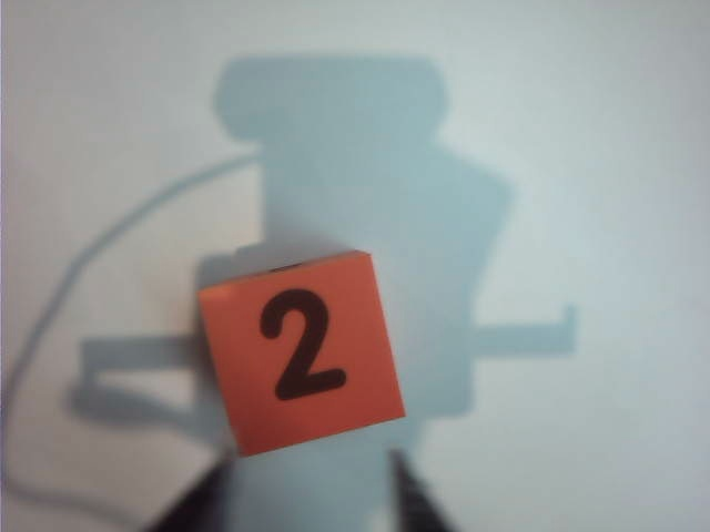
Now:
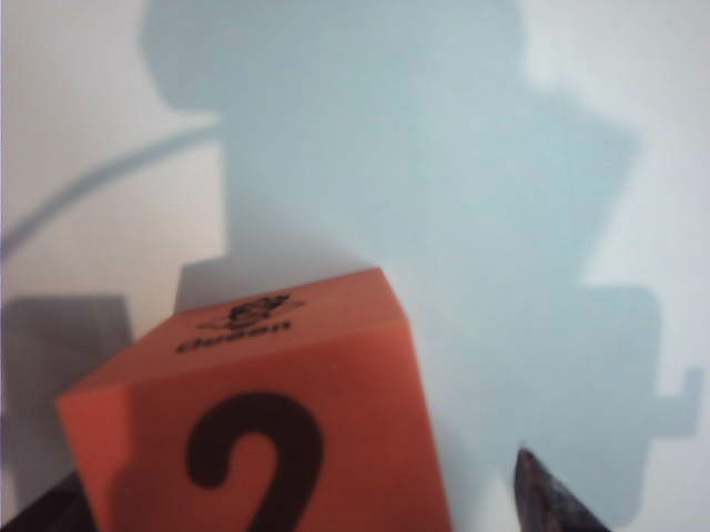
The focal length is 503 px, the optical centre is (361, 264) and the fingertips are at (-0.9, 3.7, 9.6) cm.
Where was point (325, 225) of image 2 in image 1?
[325, 223]
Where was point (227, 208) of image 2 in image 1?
[265, 211]
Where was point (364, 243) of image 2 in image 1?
[349, 235]
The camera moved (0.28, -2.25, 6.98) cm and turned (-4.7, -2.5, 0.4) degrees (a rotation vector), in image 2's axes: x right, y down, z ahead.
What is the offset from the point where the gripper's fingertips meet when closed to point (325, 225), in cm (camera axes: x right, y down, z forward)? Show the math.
Match in image 1: (325, 223)
Lens distortion: small
With the camera's turn undone = (325, 223) rotated by (4.7, 2.5, -0.4) degrees = (346, 181)
Parallax in y = 181 - 225 = -44 px
Pixels from centre = 181 - 264 = -83 px
Depth = (focal length * move down - pixels from centre * move ahead) / parallax = (503 * (-2.25) - (-83) * 6.98) / (-44) = (-1131.75 - (-579.34)) / (-44) = -552.41 / (-44) = 12.6 cm
Right of the camera = (x - centre x) * depth / focal length = (325 - 361) * 12.6 / 503 = -0.9 cm
Down from the camera = (y - centre y) * depth / focal length = (225 - 264) * 12.6 / 503 = -1.0 cm
Offset = (right, down, depth) - fingertips = (-0.9, -1.0, 12.6) - (-0.9, 3.7, 9.6) = (0.0, -4.7, 3.0) cm
Between the fingers? no
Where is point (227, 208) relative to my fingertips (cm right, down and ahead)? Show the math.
Match in image 1: (265, 211)
Lens distortion: small
With the camera's turn undone = (265, 211) rotated by (4.7, 2.5, -0.4) degrees = (286, 170)
Parallax in x = 286 - 227 = 59 px
Pixels from centre = 286 - 361 = -75 px
Depth = (focal length * move right - pixels from centre * move ahead) / parallax = (503 * 0.28 - (-75) * 6.98) / 59 = (140.84 - (-523.5)) / 59 = 664.34 / 59 = 11.3 cm
Right of the camera = (x - centre x) * depth / focal length = (227 - 361) * 11.3 / 503 = -3.0 cm
Down from the camera = (y - centre y) * depth / focal length = (208 - 264) * 11.3 / 503 = -1.3 cm
Offset = (right, down, depth) - fingertips = (-3.0, -1.3, 11.3) - (-0.9, 3.7, 9.6) = (-2.1, -5.0, 1.7) cm
Between the fingers? no
